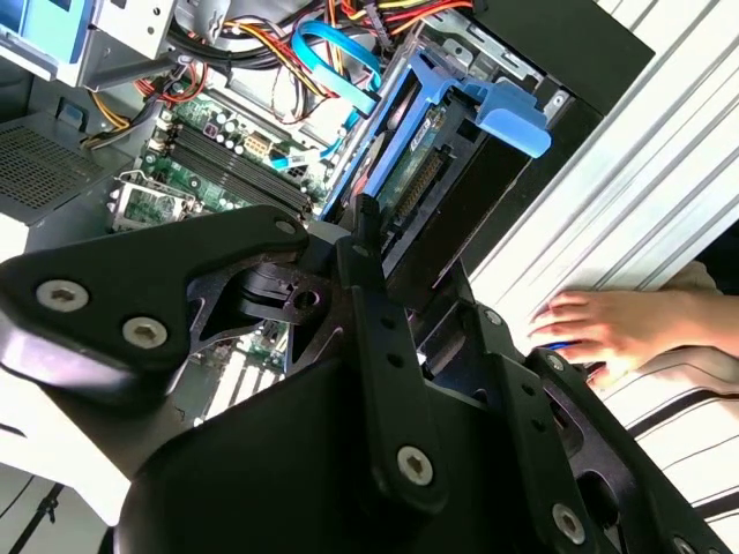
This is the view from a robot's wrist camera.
Operator: what is distance between pixel (426, 481) and pixel (485, 373)
Answer in m. Just the number.
Robot: 0.043
Operator: Which of pixel (718, 210) or pixel (398, 244) is the shorter distance from the camera?
Robot: pixel (398, 244)
Operator: Range to pixel (426, 481)? Answer in m. Just the number.
Robot: 0.064
